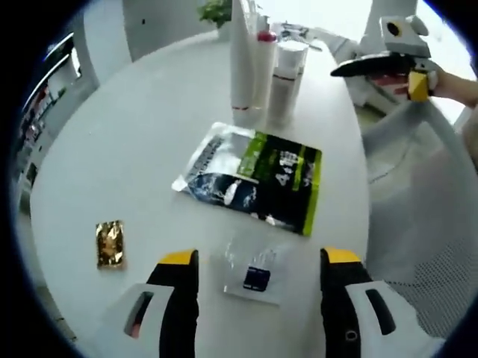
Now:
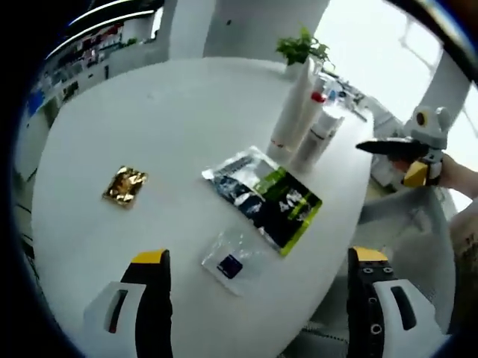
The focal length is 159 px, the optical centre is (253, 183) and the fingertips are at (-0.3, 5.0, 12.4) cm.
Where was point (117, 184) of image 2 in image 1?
[102, 247]
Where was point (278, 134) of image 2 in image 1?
[238, 97]
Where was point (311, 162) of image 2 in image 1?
[289, 111]
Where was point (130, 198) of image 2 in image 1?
[120, 256]
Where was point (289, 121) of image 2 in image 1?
[244, 78]
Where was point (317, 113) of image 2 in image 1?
[274, 54]
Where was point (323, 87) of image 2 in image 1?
[267, 23]
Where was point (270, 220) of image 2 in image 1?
[274, 202]
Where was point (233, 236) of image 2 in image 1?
[243, 243]
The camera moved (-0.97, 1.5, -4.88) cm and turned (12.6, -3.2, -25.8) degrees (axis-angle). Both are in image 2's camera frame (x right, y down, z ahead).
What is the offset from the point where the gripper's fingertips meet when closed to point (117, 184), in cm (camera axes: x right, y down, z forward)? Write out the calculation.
Match in image 1: (102, 247)
Lens distortion: too large to triangulate
Estimated depth ~ 16.9 cm
Right of the camera ~ -20.0 cm
Down from the camera ~ 0.1 cm
From the fingertips = (right, down, depth) - fingertips = (-20.0, 0.1, 16.9) - (-0.3, 5.0, 12.4) = (-19.7, -4.9, 4.5) cm
Between the fingers? no
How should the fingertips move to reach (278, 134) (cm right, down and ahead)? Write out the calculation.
Match in image 1: (238, 97)
Lens distortion: too large to triangulate
Estimated depth ~ 24.3 cm
Right of the camera ~ 3.9 cm
Down from the camera ~ -7.8 cm
From the fingertips = (right, down, depth) - fingertips = (3.9, -7.8, 24.3) - (-0.3, 5.0, 12.4) = (4.2, -12.8, 11.9) cm
Between the fingers? no
